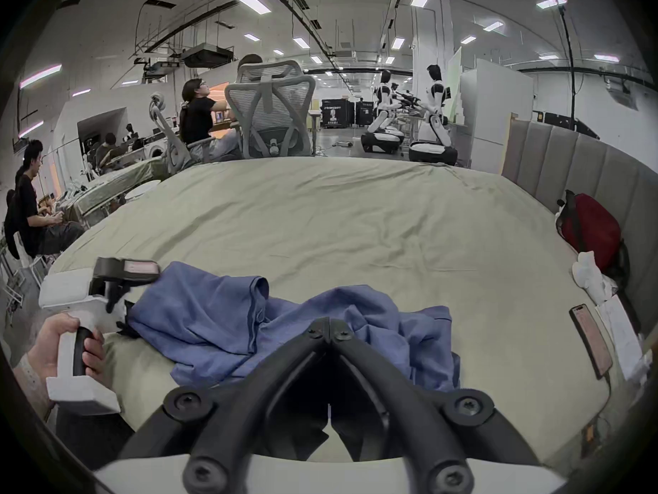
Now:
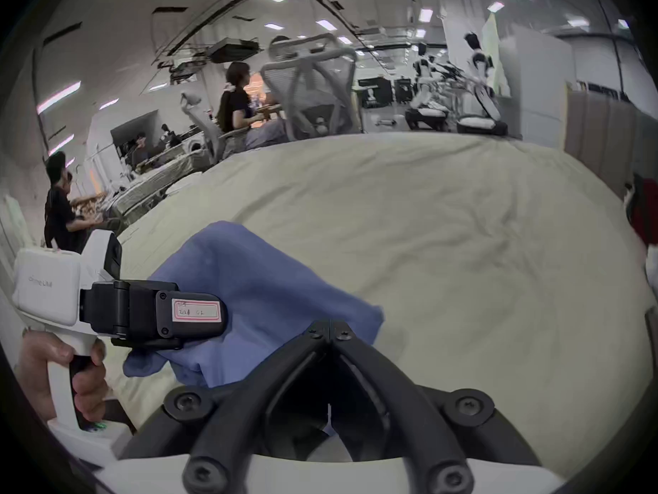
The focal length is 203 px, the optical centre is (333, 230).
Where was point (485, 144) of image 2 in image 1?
[419, 170]
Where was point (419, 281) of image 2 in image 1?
[319, 277]
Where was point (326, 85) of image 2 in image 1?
[283, 109]
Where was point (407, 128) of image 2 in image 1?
[362, 151]
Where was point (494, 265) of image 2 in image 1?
[386, 268]
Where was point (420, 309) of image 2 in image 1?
[316, 296]
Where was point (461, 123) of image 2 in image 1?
[412, 149]
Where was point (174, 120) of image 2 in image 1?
[139, 121]
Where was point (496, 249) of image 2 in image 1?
[392, 256]
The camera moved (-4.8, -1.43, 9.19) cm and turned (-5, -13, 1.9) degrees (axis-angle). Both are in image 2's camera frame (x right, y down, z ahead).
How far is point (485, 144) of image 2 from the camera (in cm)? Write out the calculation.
Match in image 1: (419, 170)
Lens distortion: too large to triangulate
Depth: about 59.5 cm
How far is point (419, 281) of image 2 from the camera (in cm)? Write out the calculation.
Match in image 1: (319, 277)
Lens distortion: too large to triangulate
Depth: about 21.6 cm
